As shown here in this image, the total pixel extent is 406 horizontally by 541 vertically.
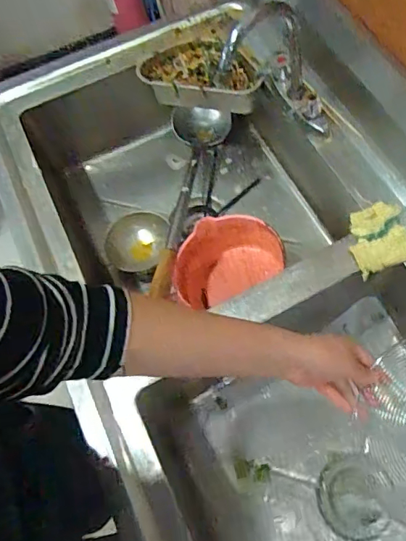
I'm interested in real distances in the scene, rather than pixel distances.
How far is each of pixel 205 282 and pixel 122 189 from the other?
0.922ft

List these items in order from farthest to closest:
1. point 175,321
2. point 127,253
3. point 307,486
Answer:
point 127,253
point 307,486
point 175,321

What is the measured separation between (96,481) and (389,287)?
50.9cm

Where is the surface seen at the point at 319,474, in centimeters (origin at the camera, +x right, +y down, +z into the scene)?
(17.5, 30.2, 70.2)

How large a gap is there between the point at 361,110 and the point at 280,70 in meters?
0.15

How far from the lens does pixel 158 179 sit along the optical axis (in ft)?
3.21

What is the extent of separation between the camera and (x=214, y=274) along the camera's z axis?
2.782 ft

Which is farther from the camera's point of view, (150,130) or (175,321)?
(150,130)

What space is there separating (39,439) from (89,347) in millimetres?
211

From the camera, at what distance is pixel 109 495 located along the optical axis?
1.905ft

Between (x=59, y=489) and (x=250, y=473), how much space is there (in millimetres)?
287

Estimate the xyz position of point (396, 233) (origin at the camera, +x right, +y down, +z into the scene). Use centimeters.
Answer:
(26.8, -5.2, 62.9)

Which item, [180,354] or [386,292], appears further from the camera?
[386,292]

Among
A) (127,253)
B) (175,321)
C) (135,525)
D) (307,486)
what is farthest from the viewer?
(127,253)

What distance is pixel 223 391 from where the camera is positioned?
76.5cm

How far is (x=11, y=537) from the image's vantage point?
1.760 ft

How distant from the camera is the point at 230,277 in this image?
2.781 ft

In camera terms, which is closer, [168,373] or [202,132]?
[168,373]

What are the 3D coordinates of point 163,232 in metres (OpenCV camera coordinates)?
(-0.068, -0.072, 0.877)

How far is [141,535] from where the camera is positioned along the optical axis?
56.9 centimetres

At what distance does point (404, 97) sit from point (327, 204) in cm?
31.6

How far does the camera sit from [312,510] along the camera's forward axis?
69.0 centimetres

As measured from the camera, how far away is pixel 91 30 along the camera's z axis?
1807 millimetres
